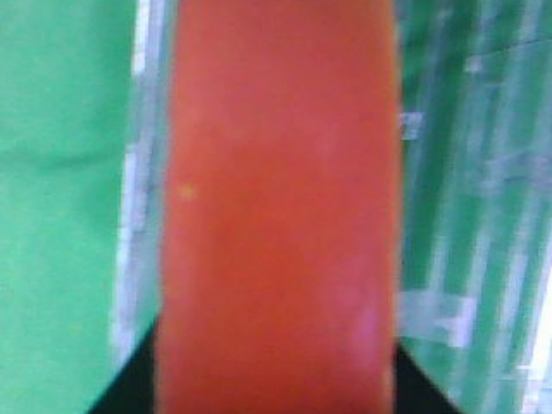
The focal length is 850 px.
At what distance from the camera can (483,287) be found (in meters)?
0.264

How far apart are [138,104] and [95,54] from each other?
0.019 metres

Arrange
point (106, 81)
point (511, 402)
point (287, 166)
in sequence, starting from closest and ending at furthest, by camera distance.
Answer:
point (287, 166) < point (106, 81) < point (511, 402)

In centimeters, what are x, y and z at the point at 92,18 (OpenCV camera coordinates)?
(-5.1, -5.3, 23.4)

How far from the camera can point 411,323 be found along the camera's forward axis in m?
0.266

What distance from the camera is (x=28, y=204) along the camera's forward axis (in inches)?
9.77

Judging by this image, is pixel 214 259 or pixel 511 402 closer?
pixel 214 259

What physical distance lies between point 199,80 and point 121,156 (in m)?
0.186

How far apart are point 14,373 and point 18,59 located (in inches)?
3.77

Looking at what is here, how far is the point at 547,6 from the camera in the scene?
24.0cm

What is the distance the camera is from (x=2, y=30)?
233 mm

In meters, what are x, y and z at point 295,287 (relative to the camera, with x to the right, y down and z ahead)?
(0.001, 0.006, 0.063)

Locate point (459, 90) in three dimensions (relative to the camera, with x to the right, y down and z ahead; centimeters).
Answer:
(5.3, -3.4, 24.6)

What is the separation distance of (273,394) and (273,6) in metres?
0.029

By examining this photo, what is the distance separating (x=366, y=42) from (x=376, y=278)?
0.059 ft

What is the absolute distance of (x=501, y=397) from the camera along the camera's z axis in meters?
0.275

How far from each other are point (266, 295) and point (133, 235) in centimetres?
19.3

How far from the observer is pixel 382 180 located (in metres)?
0.064

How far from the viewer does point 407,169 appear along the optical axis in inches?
9.93

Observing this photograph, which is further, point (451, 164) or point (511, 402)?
point (511, 402)

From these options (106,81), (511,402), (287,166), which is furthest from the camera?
(511,402)

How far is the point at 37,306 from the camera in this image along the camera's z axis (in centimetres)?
25.7

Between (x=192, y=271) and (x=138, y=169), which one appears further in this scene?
(x=138, y=169)
